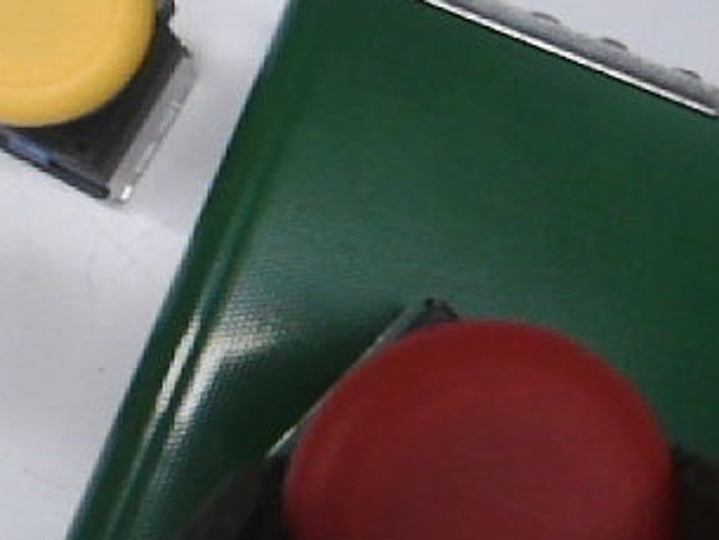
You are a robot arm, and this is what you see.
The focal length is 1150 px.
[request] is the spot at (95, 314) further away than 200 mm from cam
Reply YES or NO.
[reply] YES
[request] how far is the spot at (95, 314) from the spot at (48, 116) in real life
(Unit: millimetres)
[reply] 76 mm
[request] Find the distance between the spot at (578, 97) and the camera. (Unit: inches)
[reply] 7.8 in
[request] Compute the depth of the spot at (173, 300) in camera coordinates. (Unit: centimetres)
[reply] 19.7 cm
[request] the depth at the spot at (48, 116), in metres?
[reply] 0.193 m
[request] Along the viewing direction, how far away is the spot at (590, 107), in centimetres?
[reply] 19.9 cm
